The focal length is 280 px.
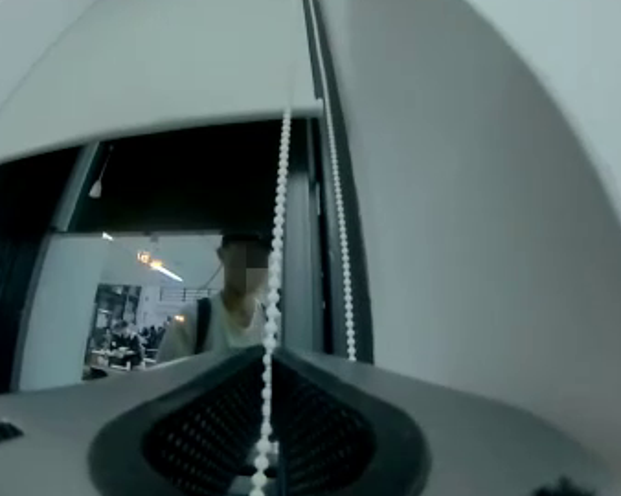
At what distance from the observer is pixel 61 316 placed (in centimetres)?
54.5

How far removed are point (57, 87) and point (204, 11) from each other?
1.195ft

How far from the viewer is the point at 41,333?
1.606 ft

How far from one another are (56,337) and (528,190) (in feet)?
2.875

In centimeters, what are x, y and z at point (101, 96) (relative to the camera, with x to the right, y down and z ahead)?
(-35.5, -25.4, 34.9)

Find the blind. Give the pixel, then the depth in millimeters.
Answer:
(149, 79), 356 millimeters

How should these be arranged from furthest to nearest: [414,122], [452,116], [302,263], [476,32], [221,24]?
[221,24] → [302,263] → [414,122] → [452,116] → [476,32]

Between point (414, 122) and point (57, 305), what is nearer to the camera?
point (414, 122)

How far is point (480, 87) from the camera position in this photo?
0.072m

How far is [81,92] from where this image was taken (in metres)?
0.358

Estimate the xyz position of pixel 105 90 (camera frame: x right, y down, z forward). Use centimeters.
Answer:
(-35.5, -26.9, 35.4)

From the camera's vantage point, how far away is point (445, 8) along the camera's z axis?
0.250 feet

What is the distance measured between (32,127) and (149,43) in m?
0.293

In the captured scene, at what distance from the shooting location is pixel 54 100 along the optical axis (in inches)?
14.07

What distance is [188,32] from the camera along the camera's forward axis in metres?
0.411

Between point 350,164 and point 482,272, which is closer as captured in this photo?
point 482,272

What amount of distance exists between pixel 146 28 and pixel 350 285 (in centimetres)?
67.7

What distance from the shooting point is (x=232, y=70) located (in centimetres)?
35.4
